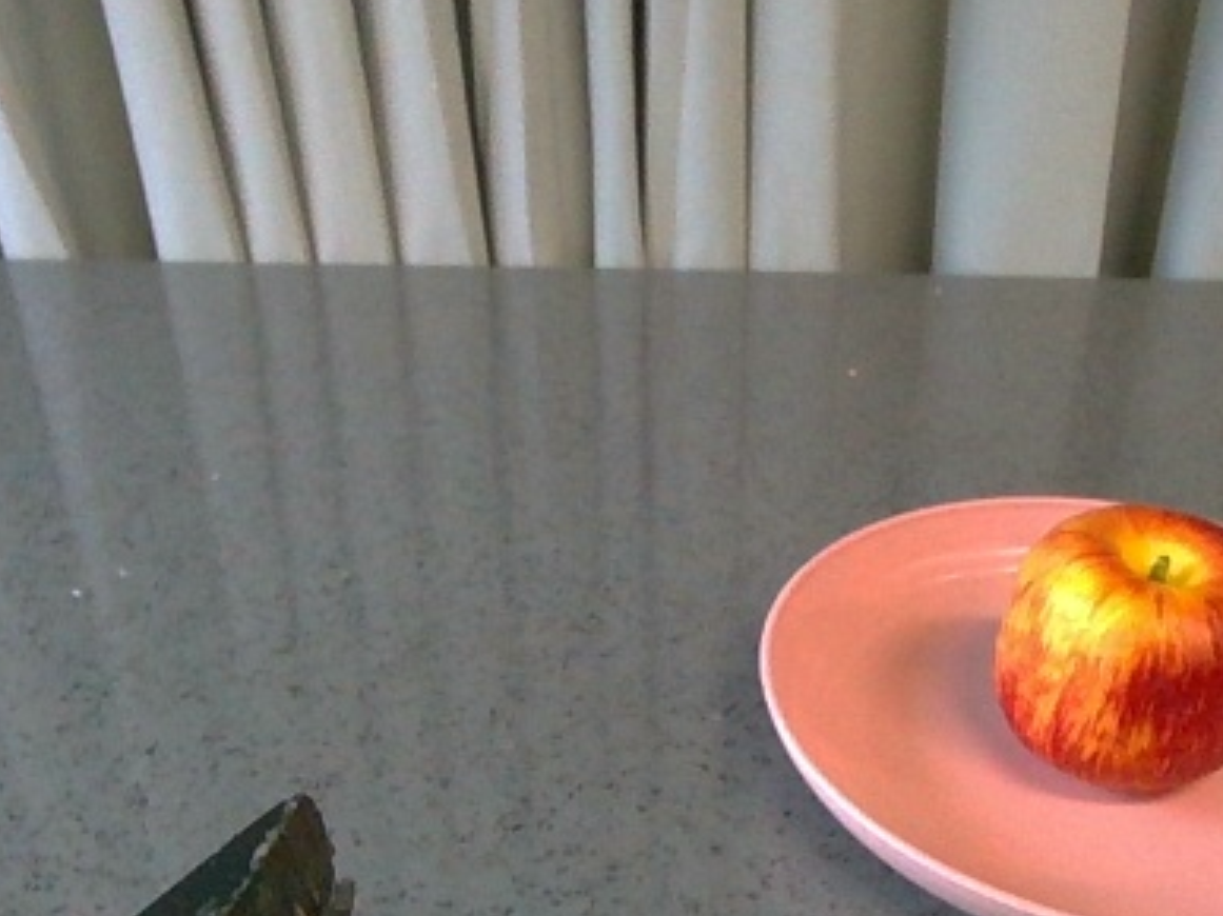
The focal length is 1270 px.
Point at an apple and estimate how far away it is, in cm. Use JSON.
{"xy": [1145, 626], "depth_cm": 29.2}
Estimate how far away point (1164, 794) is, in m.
0.33
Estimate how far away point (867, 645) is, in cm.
37.8
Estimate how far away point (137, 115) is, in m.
0.68
